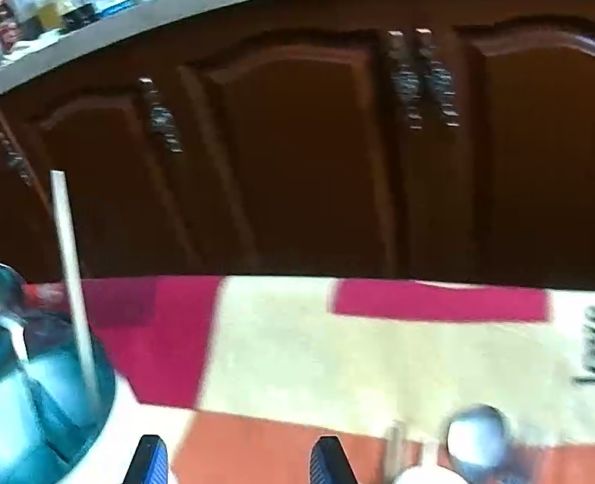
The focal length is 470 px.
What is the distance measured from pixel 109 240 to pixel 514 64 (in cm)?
86.2

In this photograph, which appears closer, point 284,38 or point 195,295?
point 195,295

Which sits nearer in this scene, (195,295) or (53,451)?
(53,451)

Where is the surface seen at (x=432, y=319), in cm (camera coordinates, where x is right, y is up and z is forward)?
(9.6, -5.1, 31.8)

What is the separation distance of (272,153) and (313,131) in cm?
8.2

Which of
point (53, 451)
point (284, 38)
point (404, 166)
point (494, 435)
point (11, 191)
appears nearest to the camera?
point (53, 451)

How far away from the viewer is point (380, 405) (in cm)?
30.9

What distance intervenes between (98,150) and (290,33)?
0.441 meters

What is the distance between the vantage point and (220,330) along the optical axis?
367mm

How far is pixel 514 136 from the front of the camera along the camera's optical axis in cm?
61.8

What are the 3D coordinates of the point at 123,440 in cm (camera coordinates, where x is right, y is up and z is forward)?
(-9.1, -10.3, 21.7)

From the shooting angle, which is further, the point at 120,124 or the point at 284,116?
the point at 120,124

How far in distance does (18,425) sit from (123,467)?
0.091 metres

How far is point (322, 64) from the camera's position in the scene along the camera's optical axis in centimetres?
64.2

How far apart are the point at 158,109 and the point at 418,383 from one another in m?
0.634

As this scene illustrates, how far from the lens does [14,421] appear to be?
9.62 inches

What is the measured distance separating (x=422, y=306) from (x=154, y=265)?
0.783 metres

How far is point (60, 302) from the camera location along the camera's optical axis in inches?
17.75

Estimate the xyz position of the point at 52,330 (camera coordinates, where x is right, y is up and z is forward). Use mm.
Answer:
(-153, -51, 261)

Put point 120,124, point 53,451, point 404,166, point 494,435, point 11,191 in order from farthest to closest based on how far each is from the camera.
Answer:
point 11,191, point 120,124, point 404,166, point 494,435, point 53,451

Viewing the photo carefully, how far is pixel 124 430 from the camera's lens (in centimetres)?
22.0

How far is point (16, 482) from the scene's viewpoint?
8.52 inches

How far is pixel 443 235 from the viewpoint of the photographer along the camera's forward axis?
0.751 metres
